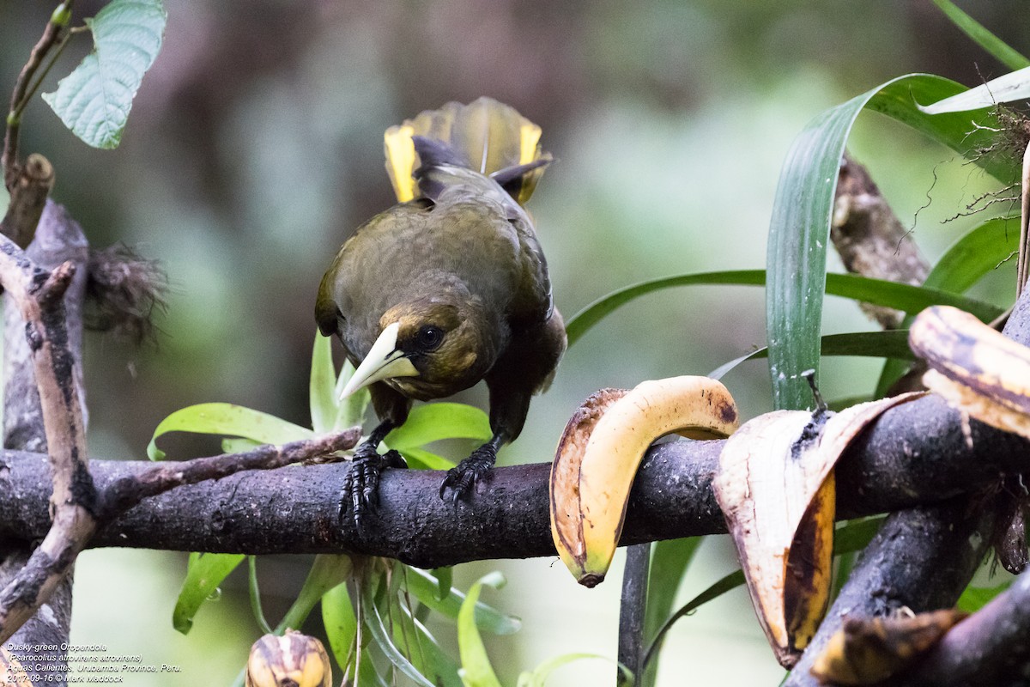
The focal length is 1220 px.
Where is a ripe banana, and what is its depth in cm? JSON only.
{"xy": [618, 459], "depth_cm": 65.4}
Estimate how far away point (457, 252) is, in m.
0.946
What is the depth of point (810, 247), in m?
0.736
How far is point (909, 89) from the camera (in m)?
0.839
